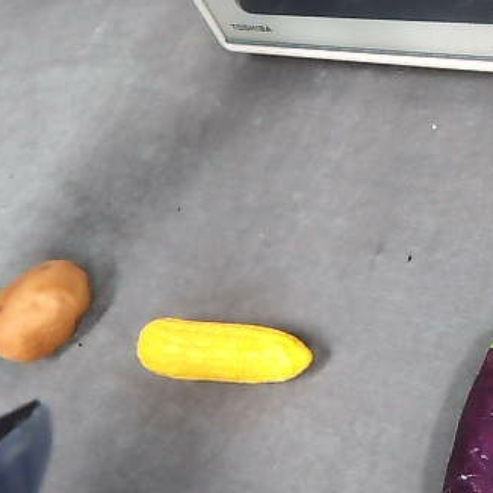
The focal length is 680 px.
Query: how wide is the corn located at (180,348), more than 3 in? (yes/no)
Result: no
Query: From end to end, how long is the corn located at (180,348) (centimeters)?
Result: 12.6 cm
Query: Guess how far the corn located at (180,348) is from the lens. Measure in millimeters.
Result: 473 mm
